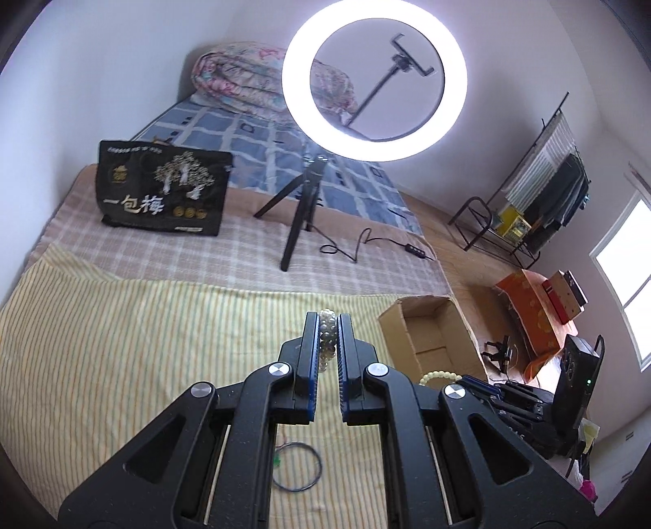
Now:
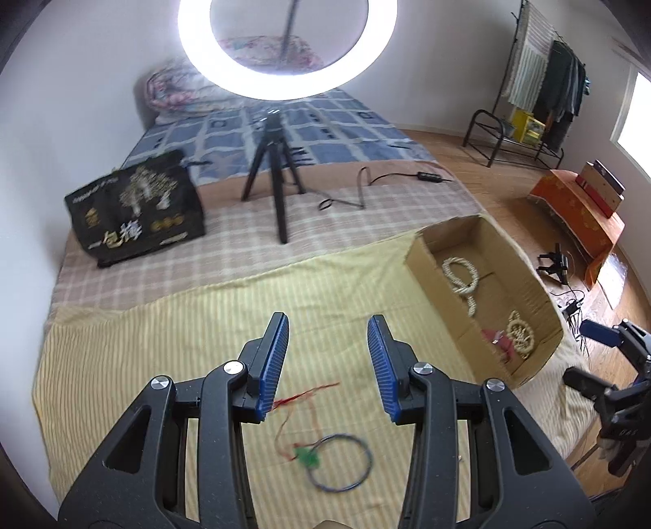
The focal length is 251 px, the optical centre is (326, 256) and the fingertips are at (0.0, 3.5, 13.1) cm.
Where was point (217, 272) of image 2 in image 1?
[223, 276]
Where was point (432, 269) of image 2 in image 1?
[403, 332]
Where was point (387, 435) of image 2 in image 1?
[337, 452]
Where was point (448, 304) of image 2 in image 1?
[404, 363]
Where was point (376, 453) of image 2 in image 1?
[326, 464]
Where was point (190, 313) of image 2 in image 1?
[190, 305]
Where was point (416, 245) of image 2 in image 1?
[394, 309]
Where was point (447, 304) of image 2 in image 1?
[403, 362]
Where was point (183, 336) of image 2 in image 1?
[179, 323]
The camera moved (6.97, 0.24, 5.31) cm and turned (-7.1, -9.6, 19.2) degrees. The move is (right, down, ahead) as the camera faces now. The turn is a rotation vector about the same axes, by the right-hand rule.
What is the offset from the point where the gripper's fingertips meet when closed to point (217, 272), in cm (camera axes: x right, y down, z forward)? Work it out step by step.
Match in image 1: (223, 276)
Lens distortion: small
Corrected for the turn = (223, 276) rotated by (7.1, 9.6, -19.2) degrees = (276, 269)
Parallax in x = 276 - 217 = 59 px
Pixels from centre = 276 - 326 = -50 px
Depth = (focal length * move right - pixels from centre * move ahead) / parallax = (251 * 6.97 - (-50) * 5.31) / 59 = (1749.47 - (-265.5)) / 59 = 2014.97 / 59 = 34.2 cm
Right of the camera ~ -15.8 cm
Down from the camera ~ 2.2 cm
From the fingertips = (right, down, depth) - fingertips = (-15.8, 2.2, 34.2) - (0.0, 3.5, 13.1) = (-15.8, -1.3, 21.1) cm
Between the fingers? no
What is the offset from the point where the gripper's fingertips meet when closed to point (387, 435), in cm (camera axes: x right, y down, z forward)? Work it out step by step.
Match in image 1: (337, 452)
Lens distortion: too large to triangulate
Estimated depth ~ 21.8 cm
Right of the camera ~ 6.7 cm
Down from the camera ~ 19.6 cm
From the fingertips = (right, down, depth) - fingertips = (6.7, 19.6, 21.8) - (0.0, 3.5, 13.1) = (6.7, 16.1, 8.7) cm
Between the fingers? no
